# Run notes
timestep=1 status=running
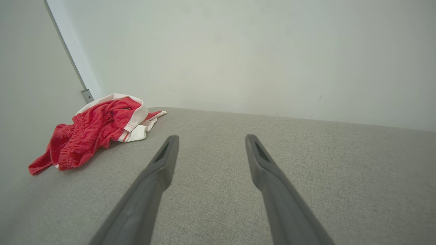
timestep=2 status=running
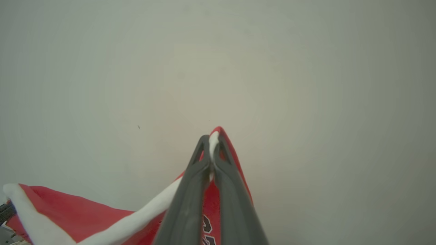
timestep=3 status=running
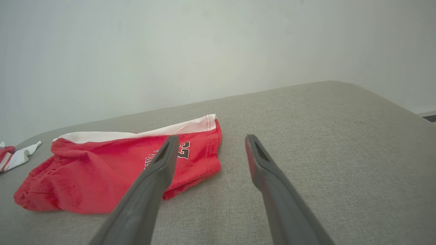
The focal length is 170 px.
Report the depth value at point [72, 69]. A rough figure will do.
Around 22 inches.
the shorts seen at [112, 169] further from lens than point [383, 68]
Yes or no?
No.
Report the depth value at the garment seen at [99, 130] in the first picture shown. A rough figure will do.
Around 13 inches.
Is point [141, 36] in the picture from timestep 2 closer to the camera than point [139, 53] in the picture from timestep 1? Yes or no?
Yes.
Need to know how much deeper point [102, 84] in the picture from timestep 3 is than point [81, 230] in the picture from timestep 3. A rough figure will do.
Around 16 inches.
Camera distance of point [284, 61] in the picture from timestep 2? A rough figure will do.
Around 13 inches.
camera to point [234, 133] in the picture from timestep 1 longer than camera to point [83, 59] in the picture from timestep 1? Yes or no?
No.
